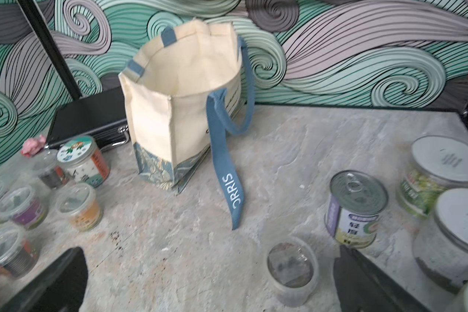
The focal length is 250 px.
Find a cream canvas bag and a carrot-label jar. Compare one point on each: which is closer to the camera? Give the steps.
Cream canvas bag: pixel (179, 79), depth ≈ 66.2 cm
Carrot-label jar: pixel (81, 159), depth ≈ 53.7 cm
Depths: 53.7 < 66.2
Closer to the camera: carrot-label jar
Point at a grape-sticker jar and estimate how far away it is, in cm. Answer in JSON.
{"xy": [448, 165], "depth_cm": 35.9}
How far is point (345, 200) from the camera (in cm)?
35.9
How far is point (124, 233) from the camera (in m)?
0.460
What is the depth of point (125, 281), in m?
0.397
